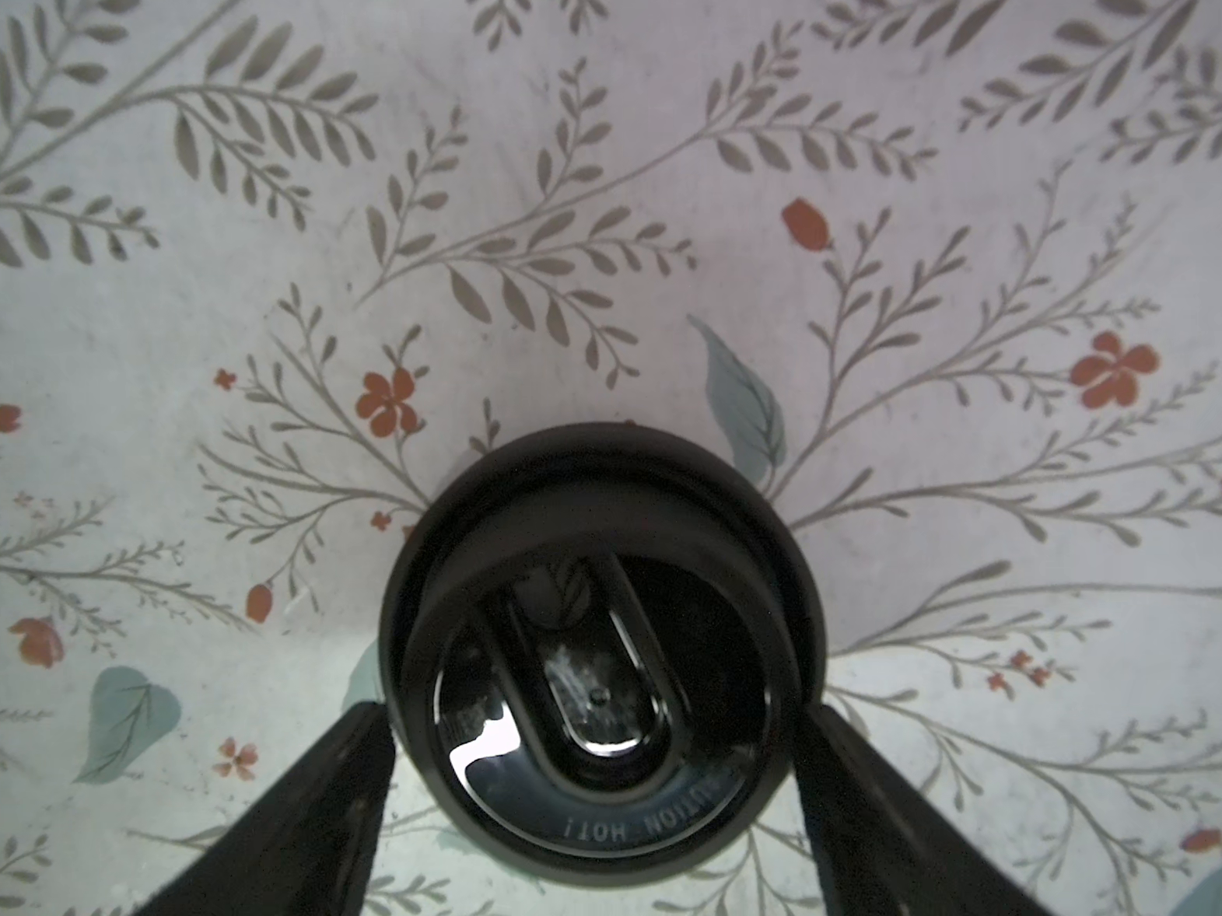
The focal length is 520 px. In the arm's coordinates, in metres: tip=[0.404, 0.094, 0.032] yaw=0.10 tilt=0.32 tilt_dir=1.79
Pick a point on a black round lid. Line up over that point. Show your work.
Black round lid: at (603, 630)
Going straight down, the gripper lands at: (595, 733)
Gap right in the picture: about 0.001 m
Gap up in the picture: about 0.020 m
Picture right, in the arm's axes = (cos(yaw), sin(yaw)) = (cos(0.10), sin(0.10)) = (0.995, 0.100)
Picture up, in the arm's axes = (-sin(yaw), cos(yaw)) = (-0.100, 0.995)
Move = gap right * picture right + gap up * picture up = 0.001 * (0.995, 0.100) + 0.020 * (-0.100, 0.995) = (-0.001, 0.020) m
Target = tip + move = (0.404, 0.094) + (-0.001, 0.020) = (0.403, 0.114) m
Distance to move = sqrt((-0.001)^2 + 0.020^2) = 0.02002 m
Lined up before moving (within 0.02 m)? 0.02002 >= 0.02, so no
